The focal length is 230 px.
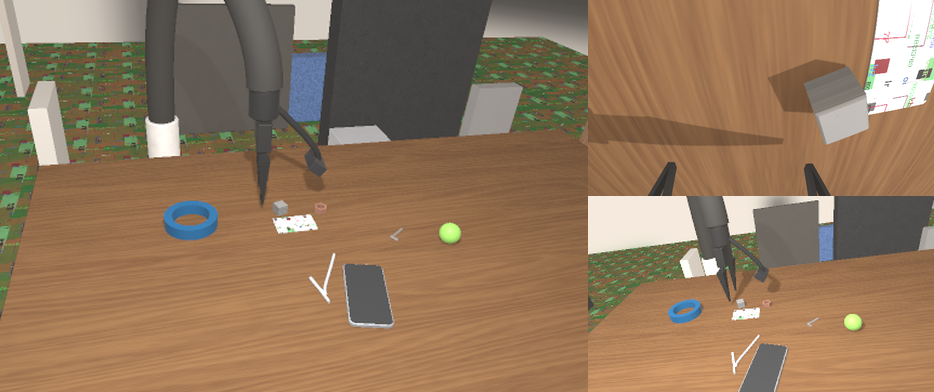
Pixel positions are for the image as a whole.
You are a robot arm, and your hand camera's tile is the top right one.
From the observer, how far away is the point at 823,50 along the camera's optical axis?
0.324 feet

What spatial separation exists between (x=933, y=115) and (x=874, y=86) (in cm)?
7.6

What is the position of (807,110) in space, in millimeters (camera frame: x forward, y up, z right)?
(122, -7, 25)

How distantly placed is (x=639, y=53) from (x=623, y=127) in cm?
5.6

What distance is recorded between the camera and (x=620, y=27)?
0.269ft

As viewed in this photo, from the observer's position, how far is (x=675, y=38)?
89 millimetres

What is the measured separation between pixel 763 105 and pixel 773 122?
0.014 metres

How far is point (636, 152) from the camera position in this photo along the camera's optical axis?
0.137 meters

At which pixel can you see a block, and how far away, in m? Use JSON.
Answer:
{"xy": [838, 105], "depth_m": 0.090}

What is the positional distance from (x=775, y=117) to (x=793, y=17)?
0.055 m

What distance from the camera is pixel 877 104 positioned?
0.405 ft

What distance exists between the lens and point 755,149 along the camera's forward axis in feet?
0.458

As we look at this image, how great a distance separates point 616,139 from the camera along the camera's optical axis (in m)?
0.128

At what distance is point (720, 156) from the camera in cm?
14.3

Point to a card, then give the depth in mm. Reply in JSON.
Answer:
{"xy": [910, 33], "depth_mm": 95}

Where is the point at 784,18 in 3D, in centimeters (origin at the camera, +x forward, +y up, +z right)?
(8.8, 3.1, 1.0)
